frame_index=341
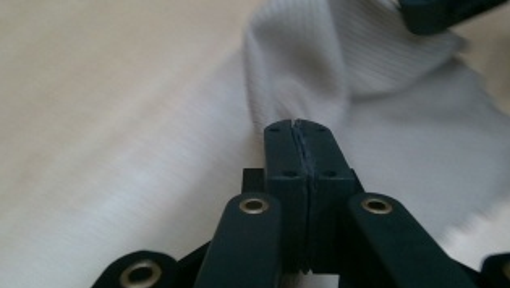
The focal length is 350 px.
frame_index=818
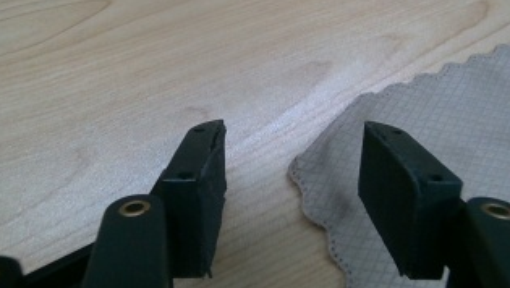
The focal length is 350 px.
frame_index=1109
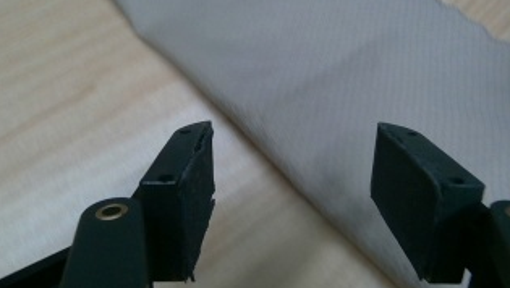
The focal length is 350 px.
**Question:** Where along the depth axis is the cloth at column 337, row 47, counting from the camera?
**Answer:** Approx. 15.1cm.

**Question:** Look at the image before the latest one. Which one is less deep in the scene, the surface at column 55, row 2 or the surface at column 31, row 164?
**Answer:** The surface at column 31, row 164.

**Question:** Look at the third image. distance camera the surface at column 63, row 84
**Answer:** Approx. 13.7cm.

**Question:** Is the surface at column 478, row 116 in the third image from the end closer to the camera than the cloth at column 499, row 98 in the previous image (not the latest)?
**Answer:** Nope.

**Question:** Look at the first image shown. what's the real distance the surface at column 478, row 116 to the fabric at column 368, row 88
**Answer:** Approx. 6.0cm.

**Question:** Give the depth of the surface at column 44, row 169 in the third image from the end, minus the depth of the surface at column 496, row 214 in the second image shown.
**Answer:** 9.4cm.

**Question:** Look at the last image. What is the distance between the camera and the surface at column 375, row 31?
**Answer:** Approx. 15.6cm.

